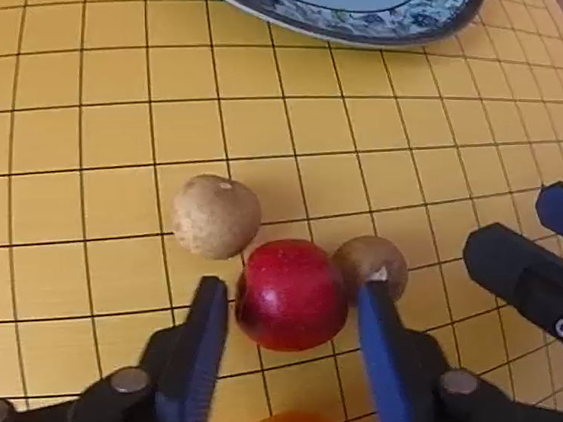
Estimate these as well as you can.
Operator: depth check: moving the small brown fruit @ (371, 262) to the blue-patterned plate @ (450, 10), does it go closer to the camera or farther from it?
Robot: farther
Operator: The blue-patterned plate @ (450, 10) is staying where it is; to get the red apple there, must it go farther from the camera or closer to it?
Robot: farther
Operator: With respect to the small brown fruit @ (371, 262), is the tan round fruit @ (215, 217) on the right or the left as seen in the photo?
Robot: left
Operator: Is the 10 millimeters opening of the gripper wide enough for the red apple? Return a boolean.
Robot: false
